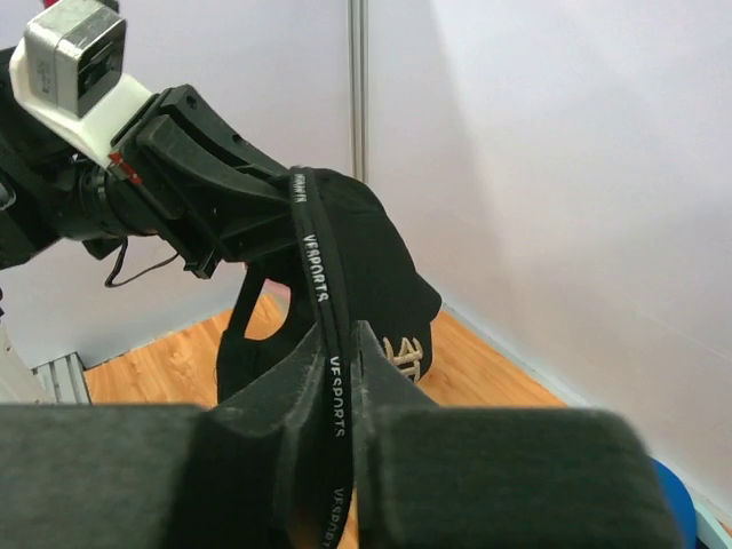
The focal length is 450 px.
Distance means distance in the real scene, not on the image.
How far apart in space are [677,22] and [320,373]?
626mm

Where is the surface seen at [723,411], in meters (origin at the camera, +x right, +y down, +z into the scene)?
(0.504, 0.195, 0.615)

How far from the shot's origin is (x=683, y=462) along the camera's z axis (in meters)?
0.69

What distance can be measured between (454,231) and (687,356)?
0.46 meters

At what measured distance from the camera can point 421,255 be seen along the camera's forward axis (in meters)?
1.07

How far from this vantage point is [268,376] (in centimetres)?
9.4

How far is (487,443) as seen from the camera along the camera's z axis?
0.03 metres

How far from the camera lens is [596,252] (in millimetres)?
687

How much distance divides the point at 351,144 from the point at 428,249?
31.9 cm

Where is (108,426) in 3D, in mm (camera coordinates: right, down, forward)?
(-19, 11, 33)

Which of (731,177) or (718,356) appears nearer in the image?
(731,177)

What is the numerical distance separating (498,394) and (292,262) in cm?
65.9

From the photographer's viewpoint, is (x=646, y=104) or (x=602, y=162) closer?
(x=646, y=104)

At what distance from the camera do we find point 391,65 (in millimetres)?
911

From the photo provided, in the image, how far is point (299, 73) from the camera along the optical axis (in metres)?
0.92

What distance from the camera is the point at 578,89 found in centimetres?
61.9

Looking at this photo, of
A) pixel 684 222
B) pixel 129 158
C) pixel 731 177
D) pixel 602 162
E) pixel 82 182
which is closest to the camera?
pixel 129 158
